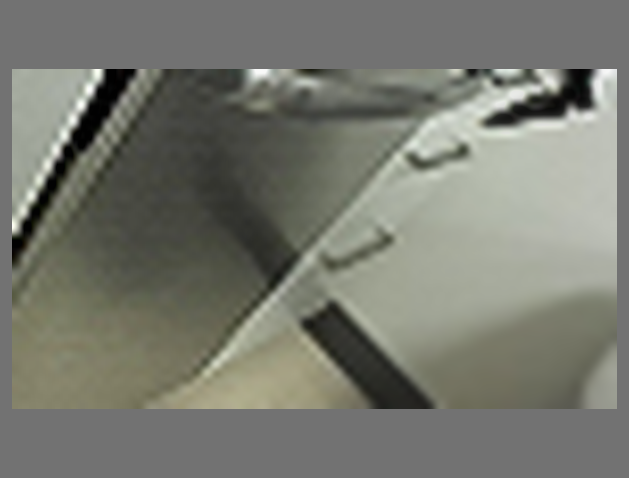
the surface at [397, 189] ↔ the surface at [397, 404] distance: 2 feet
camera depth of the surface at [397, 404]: 5 feet
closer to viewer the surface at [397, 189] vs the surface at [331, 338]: the surface at [397, 189]
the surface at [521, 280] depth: 5 feet
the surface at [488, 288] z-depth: 5 feet
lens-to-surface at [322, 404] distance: 5 feet
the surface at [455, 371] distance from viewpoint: 5 feet
